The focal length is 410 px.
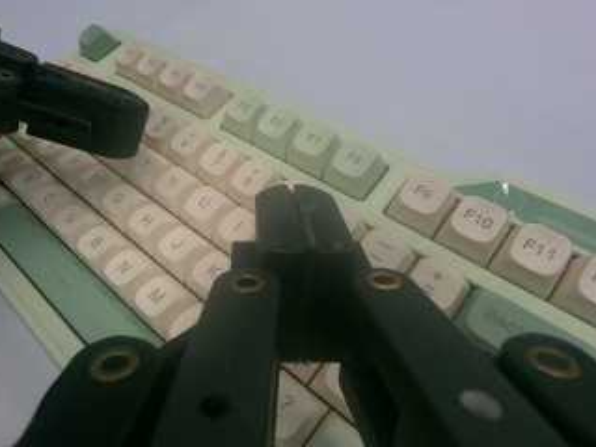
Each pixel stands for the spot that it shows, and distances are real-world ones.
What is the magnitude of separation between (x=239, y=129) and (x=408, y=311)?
13.0cm

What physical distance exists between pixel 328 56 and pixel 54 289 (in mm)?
206

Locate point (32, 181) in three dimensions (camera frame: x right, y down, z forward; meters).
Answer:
(-0.120, -0.019, 0.173)

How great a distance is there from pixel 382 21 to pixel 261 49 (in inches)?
3.28

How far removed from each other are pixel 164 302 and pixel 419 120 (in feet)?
0.527

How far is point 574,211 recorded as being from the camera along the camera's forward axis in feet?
0.469

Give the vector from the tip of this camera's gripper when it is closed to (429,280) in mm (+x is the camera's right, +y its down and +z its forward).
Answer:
(41, 11, 16)

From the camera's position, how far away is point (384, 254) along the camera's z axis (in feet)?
0.442

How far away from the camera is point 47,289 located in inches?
5.70

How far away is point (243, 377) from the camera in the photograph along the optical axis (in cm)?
5.1

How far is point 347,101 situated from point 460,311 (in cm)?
14.5

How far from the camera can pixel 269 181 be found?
6.13 inches

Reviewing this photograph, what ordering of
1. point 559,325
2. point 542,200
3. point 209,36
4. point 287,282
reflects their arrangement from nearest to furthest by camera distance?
point 287,282 < point 559,325 < point 542,200 < point 209,36

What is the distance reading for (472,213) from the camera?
0.137m

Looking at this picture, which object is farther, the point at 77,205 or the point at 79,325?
the point at 77,205

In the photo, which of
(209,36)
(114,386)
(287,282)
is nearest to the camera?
(114,386)

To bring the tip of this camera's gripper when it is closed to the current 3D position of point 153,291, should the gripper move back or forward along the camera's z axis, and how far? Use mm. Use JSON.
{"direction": "forward", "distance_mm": 25}

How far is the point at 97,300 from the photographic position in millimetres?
140

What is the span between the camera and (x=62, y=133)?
137 mm

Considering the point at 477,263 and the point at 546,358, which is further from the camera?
the point at 477,263

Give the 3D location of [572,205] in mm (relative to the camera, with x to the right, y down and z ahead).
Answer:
(92, -6, 144)

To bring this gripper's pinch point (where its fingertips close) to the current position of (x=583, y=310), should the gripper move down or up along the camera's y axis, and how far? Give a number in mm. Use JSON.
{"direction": "down", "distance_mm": 18}

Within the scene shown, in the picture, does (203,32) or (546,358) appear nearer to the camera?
(546,358)

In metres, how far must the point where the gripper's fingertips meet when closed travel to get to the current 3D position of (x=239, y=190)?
0.052

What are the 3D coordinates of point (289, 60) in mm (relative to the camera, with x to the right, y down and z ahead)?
(-6, -105, 261)

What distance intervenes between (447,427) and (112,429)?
3.8 cm

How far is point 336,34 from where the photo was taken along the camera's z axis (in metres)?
0.272
